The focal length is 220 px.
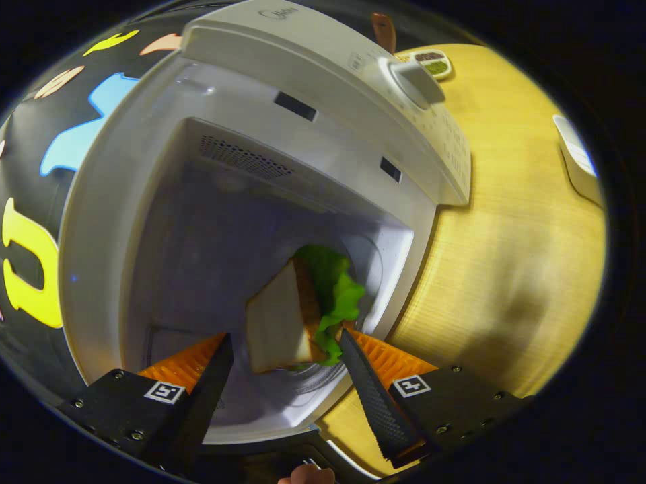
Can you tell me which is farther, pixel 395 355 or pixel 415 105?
pixel 395 355

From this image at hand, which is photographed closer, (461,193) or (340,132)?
(340,132)

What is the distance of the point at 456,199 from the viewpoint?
0.506 ft

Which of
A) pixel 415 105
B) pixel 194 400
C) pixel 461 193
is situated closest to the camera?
pixel 194 400

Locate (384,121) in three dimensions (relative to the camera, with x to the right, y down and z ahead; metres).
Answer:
(0.035, -0.070, 0.093)

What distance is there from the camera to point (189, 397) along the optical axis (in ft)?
0.175

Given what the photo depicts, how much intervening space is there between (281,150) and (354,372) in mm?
142

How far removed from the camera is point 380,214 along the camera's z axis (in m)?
0.149

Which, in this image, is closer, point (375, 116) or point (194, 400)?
point (194, 400)

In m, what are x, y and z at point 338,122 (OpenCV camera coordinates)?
(0.012, -0.072, 0.100)

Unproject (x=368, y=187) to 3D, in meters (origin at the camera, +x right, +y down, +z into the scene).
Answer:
(0.028, -0.036, 0.123)

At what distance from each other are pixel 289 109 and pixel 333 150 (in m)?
0.033

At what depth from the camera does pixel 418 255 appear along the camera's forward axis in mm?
175

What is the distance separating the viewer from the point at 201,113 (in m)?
0.060

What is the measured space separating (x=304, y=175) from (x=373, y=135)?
0.050 metres

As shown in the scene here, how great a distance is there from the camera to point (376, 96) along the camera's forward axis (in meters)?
0.075

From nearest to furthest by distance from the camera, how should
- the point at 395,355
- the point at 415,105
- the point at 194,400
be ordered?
the point at 194,400 → the point at 415,105 → the point at 395,355

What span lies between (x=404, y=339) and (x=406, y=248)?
10.2 centimetres

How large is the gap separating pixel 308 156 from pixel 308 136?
12 mm

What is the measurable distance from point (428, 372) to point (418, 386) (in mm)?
14

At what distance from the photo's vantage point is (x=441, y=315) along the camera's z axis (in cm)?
16.5

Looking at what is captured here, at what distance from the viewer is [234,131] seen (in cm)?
7.1

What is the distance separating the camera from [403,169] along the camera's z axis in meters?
0.138
